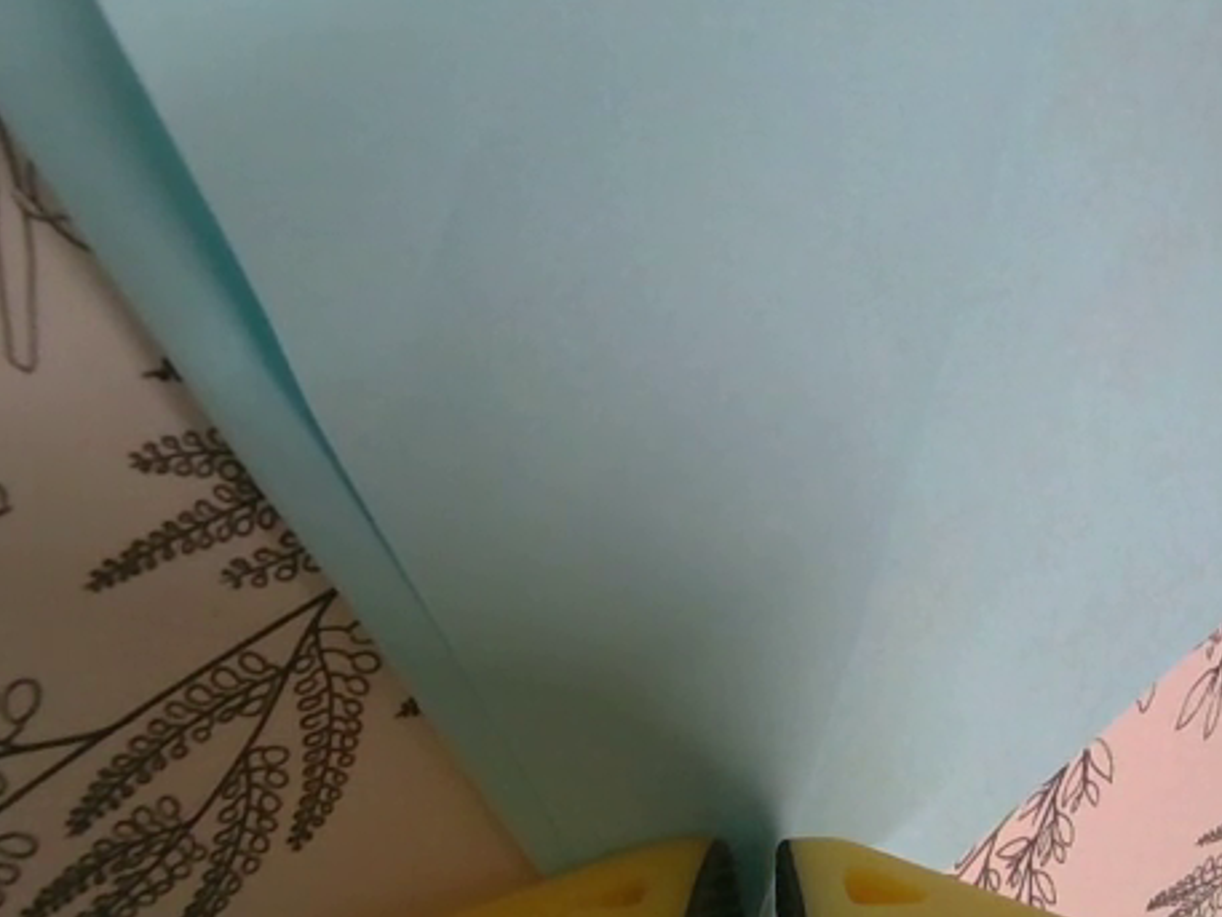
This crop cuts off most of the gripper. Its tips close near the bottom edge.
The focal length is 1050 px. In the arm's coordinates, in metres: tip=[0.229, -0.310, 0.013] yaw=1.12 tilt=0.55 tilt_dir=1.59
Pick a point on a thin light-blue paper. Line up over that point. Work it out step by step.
Thin light-blue paper: at (784, 407)
Where the gripper would land: (742, 879)
Gap right in the image: about 0.004 m
Gap up in the image: about 0.042 m
Image right, in the arm's axes = (cos(yaw), sin(yaw)) = (cos(1.12), sin(1.12)) = (0.436, 0.900)
Image up, in the arm's axes = (-sin(yaw), cos(yaw)) = (-0.900, 0.436)
Move = gap right * image right + gap up * image up = 0.004 * (0.436, 0.900) + 0.042 * (-0.900, 0.436) = (-0.036, 0.022) m
Goal = tip + move = (0.229, -0.310) + (-0.036, 0.022) = (0.193, -0.288) m
Distance to move = sqrt((-0.036)^2 + 0.022^2) = 0.042 m
Already lined up (within 0.02 m)? 0.042 >= 0.02, so no
